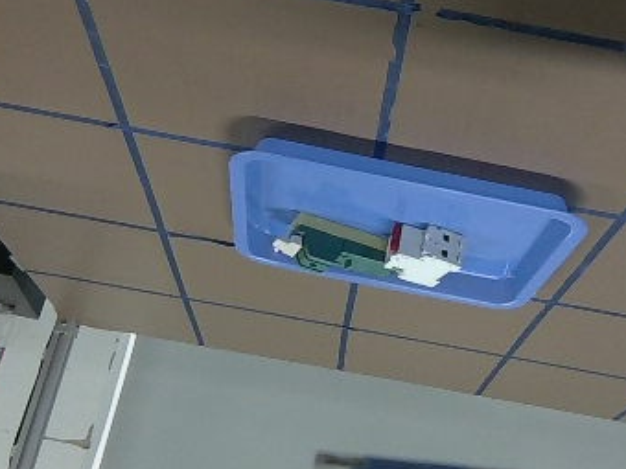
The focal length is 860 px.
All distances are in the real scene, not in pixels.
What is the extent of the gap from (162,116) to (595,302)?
541 millimetres

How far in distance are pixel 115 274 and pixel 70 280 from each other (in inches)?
3.93

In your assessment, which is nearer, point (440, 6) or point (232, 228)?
point (440, 6)

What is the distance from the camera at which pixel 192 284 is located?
3.878ft

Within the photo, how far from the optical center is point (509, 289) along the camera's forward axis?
0.960 metres

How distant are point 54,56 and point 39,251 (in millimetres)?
503

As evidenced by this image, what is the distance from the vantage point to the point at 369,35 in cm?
62.2

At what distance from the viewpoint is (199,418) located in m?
2.547

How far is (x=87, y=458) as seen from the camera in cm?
255.0

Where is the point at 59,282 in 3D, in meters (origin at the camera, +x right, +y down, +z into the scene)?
(-0.373, 0.071, 1.288)

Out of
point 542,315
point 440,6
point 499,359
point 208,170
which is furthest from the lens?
point 499,359

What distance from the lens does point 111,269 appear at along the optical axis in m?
1.195

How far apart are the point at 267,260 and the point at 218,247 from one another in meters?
0.094

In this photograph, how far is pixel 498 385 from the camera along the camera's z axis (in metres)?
1.364

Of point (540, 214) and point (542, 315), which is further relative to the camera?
point (542, 315)

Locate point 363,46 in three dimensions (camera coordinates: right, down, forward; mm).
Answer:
(38, -139, 637)

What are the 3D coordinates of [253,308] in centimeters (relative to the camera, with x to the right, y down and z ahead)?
(-8.5, 10.6, 123.4)

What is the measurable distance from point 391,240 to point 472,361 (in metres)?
0.449

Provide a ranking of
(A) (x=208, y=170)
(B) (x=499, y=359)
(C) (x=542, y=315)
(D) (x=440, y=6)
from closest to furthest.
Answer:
(D) (x=440, y=6), (A) (x=208, y=170), (C) (x=542, y=315), (B) (x=499, y=359)

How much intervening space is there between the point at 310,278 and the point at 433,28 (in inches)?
20.93

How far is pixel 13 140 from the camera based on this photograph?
888 millimetres

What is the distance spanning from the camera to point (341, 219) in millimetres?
911

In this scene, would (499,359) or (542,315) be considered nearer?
(542,315)
